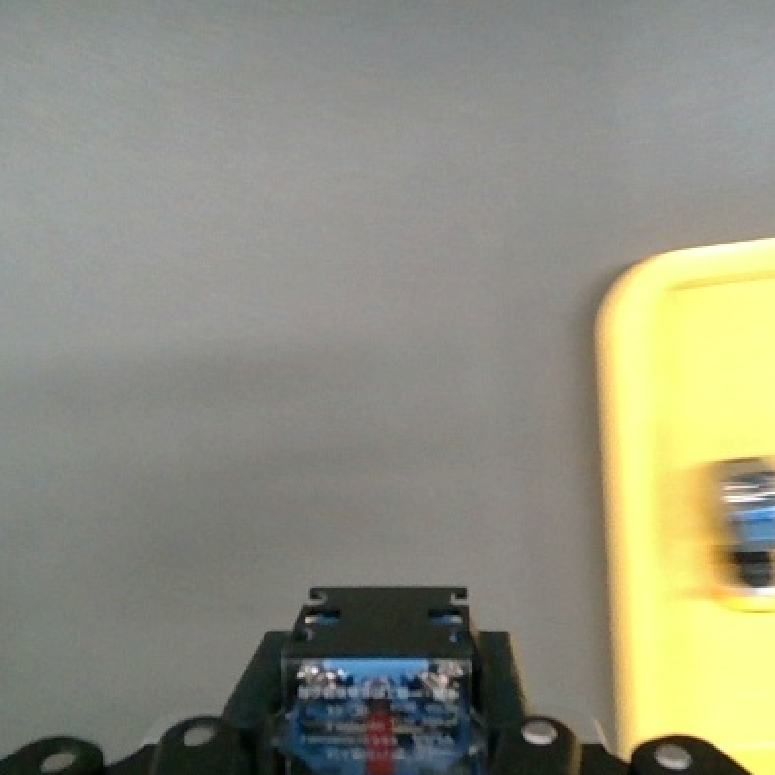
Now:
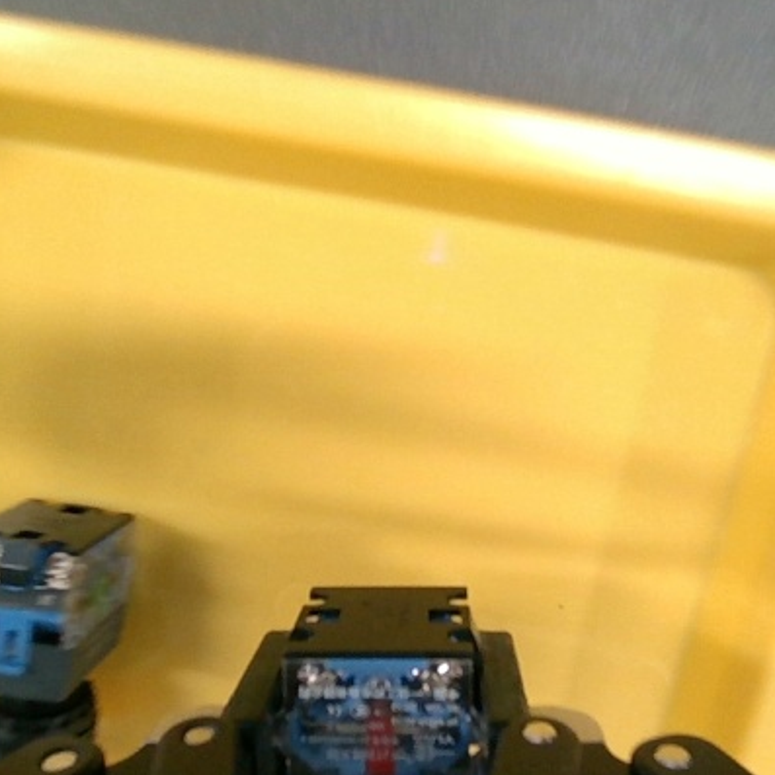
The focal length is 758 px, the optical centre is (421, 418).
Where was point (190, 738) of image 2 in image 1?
on the gripper
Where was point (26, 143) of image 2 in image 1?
[699, 288]
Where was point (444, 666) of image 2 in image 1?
moved
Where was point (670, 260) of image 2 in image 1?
out of view
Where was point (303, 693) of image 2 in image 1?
moved
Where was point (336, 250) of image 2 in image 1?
out of view
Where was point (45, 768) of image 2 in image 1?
on the gripper
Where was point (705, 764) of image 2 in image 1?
on the gripper
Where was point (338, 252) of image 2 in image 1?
out of view
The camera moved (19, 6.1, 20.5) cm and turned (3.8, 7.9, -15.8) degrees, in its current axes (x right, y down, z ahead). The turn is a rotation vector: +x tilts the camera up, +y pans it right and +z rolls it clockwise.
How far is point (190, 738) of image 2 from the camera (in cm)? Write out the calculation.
In image 1: it moves with the camera, so can't triangulate
Estimated depth ≈ 11.6 cm
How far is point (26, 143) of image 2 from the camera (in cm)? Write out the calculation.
In image 1: (699, 288)
Lens distortion: small
Corrected for the turn = (699, 288) rotated by (-3.8, -7.9, 15.8) degrees = (602, 406)
Parallax in x = 602 − 26 = 576 px
Pixels from centre = 602 − 421 = 181 px
Depth = (focal length × move right − pixels from centre × move ahead) / parallax = (758 × 19 − 181 × 20.5) / 576 = (14402 − 3710.5) / 576 = 10691.5 / 576 = 18.6 cm
